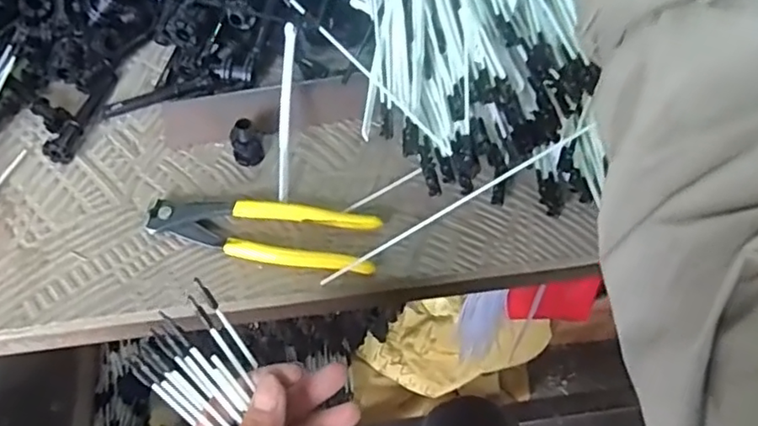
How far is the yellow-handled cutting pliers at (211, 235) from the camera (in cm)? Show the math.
Edge pixels: (157, 199), (381, 226)
Actual size across the view: about 16.1 cm
Apparent size = sqrt((381 - 157)^2 + (226 - 199)^2) = 226 px
Focal length: about 620 px
Distance = focal length * actual size / apparent size = 620 * 16.1 / 226 = 44.2 cm
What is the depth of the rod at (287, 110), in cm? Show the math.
Edge pixels: (290, 22), (281, 201)
Actual size across the view: about 13.5 cm
Apparent size = sqrt((290 - 281)^2 + (201 - 22)^2) = 179 px
Distance = focal length * actual size / apparent size = 620 * 13.5 / 179 = 46.8 cm
